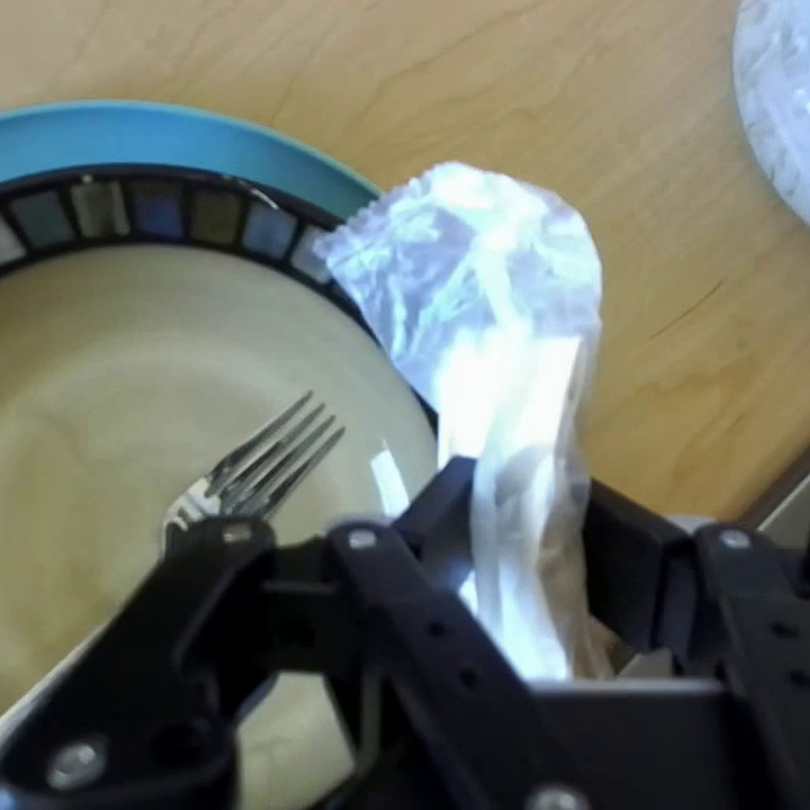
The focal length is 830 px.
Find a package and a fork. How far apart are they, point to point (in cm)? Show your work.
Package: pixel (461, 262), depth ≈ 17.4 cm
Fork: pixel (252, 479), depth ≈ 25.9 cm
Offset across the image ≈ 7.6 cm
Depth offset = 25.9 − 17.4 = 8.5 cm
Distance = √(offset across the image² + depth offset²) = √(7.6² + 8.5²) = 11.4 cm
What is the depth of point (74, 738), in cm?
8.5
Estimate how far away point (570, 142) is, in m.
0.286
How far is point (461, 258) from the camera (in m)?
0.174
